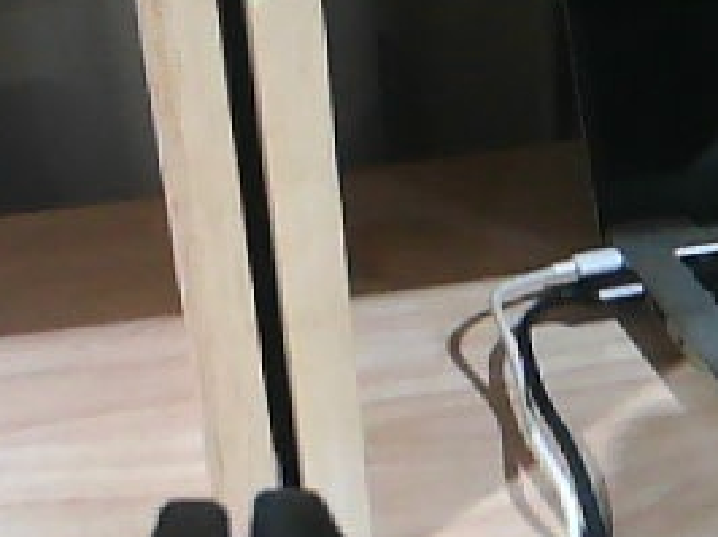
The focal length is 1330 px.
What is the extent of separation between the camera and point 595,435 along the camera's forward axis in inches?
16.99

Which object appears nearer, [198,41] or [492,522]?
[198,41]

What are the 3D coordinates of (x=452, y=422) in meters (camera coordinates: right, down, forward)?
(0.030, 0.051, 0.443)

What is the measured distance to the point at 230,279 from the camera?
12.94 inches

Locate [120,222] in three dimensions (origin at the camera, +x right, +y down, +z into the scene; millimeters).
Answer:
(-113, -21, 626)

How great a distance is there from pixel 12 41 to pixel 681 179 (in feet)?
1.150

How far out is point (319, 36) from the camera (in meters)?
0.309

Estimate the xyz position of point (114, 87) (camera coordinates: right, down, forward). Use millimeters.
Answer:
(-130, -96, 703)

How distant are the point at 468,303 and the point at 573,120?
230mm

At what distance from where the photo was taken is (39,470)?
0.430m

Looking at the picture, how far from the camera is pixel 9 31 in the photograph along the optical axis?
2.239 ft

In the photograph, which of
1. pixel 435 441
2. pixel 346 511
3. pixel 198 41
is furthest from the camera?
pixel 435 441

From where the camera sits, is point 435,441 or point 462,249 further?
point 462,249

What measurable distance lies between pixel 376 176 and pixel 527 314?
7.47 inches

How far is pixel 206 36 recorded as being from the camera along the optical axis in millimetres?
301

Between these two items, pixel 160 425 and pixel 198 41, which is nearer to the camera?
pixel 198 41

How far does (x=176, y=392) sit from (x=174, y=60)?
0.194 meters

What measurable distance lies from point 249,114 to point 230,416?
7.9 cm

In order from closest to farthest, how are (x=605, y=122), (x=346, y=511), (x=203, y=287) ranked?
(x=203, y=287)
(x=346, y=511)
(x=605, y=122)

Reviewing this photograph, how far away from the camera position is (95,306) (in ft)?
1.763

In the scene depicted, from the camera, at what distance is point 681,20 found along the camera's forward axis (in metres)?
0.534

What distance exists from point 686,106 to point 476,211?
10.3 cm

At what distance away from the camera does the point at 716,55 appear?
0.536 m
